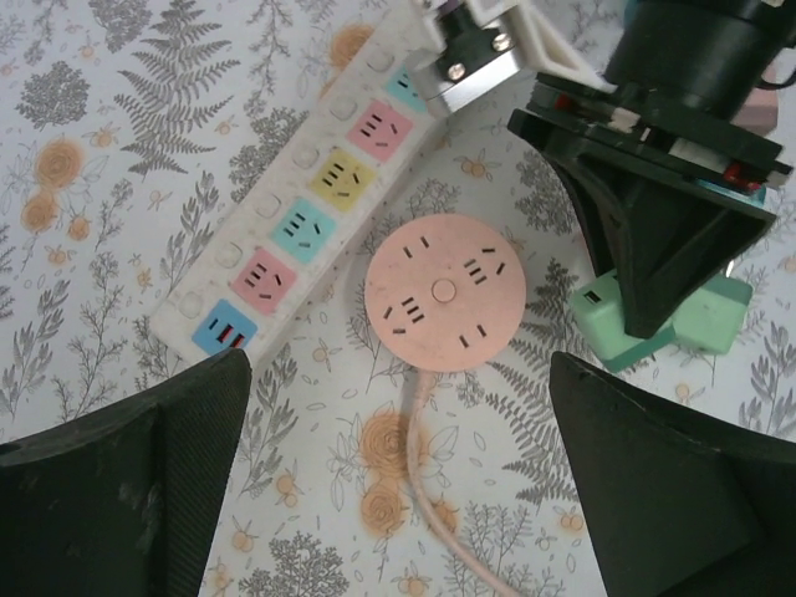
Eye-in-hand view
**If the white power strip started tipping sideways toward the pink round socket, which side of the white power strip, left or right as the camera sees it, would need a brace?**
Right.

**After a left-right flip of the image, is the pink round socket to the left or right of the white power strip?**
Left.

